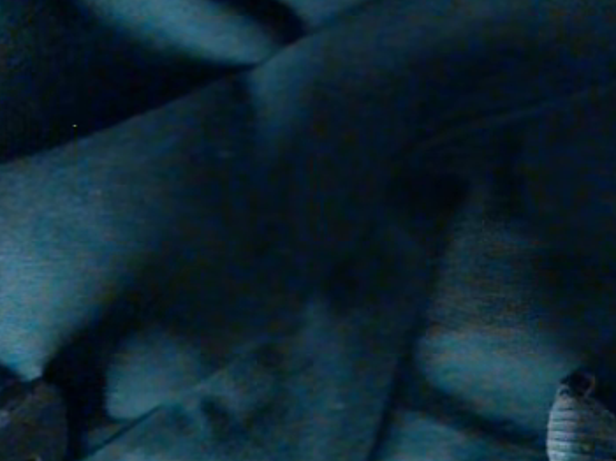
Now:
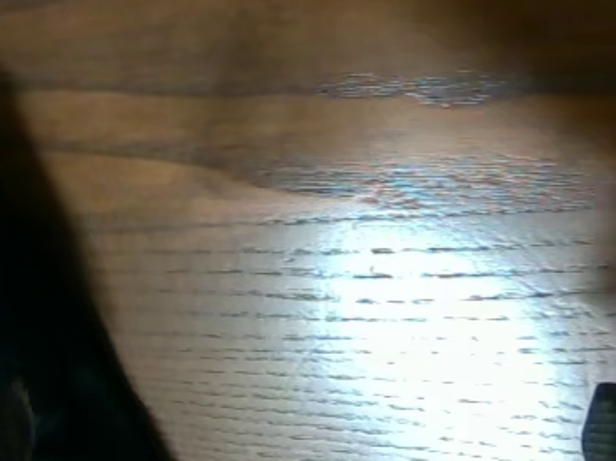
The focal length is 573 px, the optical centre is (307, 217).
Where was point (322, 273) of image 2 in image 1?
out of view
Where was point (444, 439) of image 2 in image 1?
out of view
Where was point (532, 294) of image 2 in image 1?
out of view
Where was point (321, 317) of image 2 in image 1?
out of view
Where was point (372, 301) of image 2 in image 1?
out of view
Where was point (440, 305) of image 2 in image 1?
out of view
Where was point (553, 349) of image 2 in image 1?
out of view
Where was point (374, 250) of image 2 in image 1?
out of view
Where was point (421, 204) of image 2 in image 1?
out of view
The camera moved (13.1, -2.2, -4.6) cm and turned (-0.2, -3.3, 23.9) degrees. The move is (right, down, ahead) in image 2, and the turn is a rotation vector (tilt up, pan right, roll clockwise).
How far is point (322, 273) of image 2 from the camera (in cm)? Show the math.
Match in image 1: out of view, so can't triangulate
Estimated depth ≈ 12.8 cm
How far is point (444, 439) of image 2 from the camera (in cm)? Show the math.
Match in image 1: out of view, so can't triangulate
Estimated depth ≈ 13.4 cm
